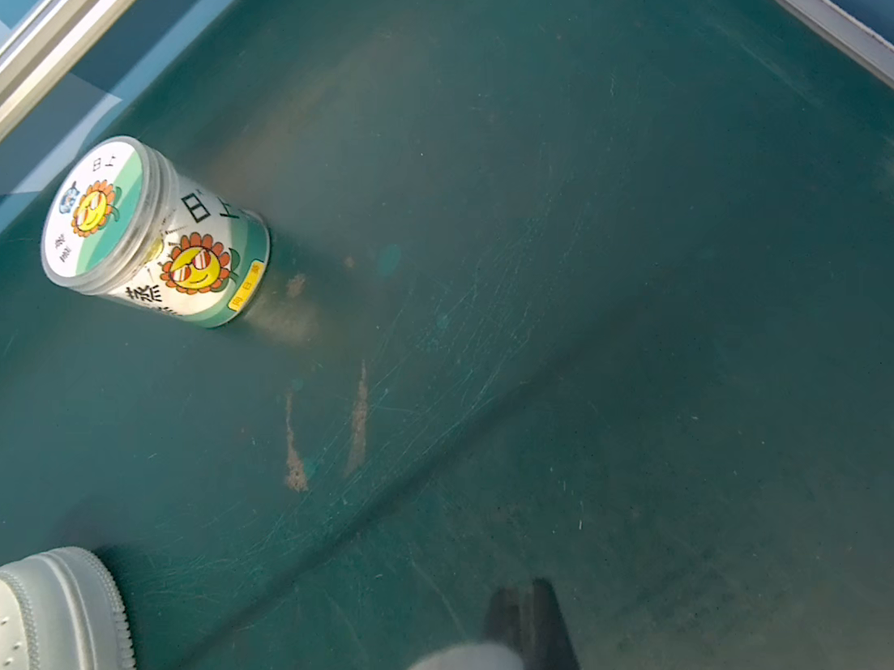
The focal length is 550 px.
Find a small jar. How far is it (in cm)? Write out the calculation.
Pixel: (147, 241)
Opposite edges: (125, 303), (188, 180)
Apparent size = √((188 - 125)² + (303 - 180)²) = 138 px
Actual size ≈ 7.4 cm
Depth = focal length · actual size / apparent size = 550 · 7.4 / 138 = 29.5 cm
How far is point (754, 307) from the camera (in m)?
0.233
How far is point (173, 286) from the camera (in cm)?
31.2
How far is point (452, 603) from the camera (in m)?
0.247
